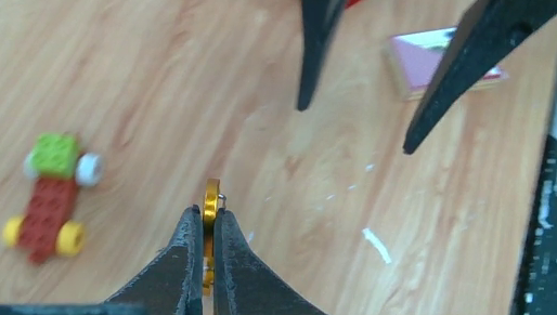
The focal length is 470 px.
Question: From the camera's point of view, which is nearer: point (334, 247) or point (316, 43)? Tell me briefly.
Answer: I'd say point (316, 43).

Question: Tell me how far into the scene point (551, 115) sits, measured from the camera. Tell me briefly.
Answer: Looks like 0.476 metres.

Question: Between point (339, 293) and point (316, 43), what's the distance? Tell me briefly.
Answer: Estimated: 0.237 metres.

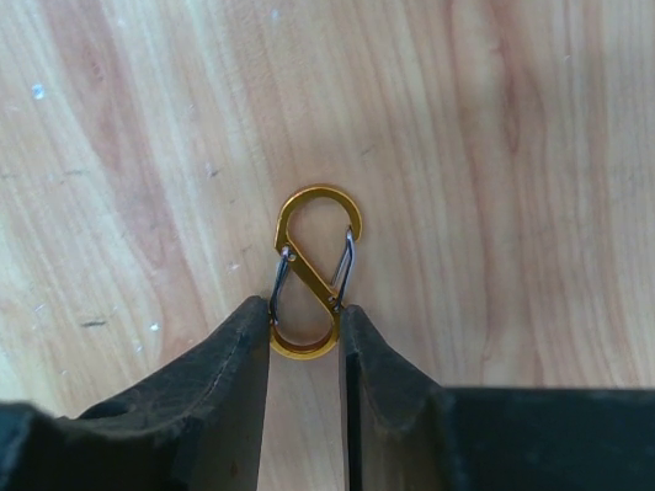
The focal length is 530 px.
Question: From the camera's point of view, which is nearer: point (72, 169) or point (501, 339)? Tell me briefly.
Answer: I'd say point (72, 169).

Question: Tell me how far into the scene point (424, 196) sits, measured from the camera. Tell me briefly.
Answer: Looks like 0.141 metres.

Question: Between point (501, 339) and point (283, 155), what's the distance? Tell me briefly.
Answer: Estimated: 0.084 metres.

